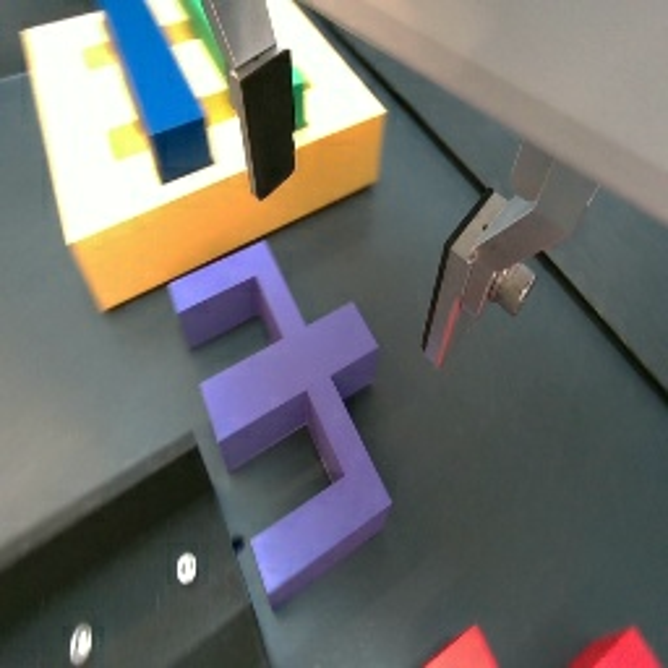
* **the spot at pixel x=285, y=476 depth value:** 23.8 centimetres
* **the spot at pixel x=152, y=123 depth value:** 25.3 centimetres
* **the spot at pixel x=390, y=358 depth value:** 27.7 centimetres
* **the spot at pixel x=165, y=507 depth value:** 21.0 centimetres
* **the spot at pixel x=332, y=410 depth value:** 22.3 centimetres
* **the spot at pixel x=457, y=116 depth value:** 37.0 centimetres
